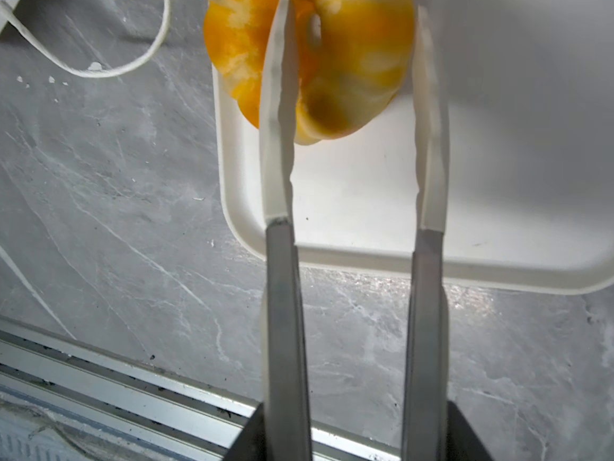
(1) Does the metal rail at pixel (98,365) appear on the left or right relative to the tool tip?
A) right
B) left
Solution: B
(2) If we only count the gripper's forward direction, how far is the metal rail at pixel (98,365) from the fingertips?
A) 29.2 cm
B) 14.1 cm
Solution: B
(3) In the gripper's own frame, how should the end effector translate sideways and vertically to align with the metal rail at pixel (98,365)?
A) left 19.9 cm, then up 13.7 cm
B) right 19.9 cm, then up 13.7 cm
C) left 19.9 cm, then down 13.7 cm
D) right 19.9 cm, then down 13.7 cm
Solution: C
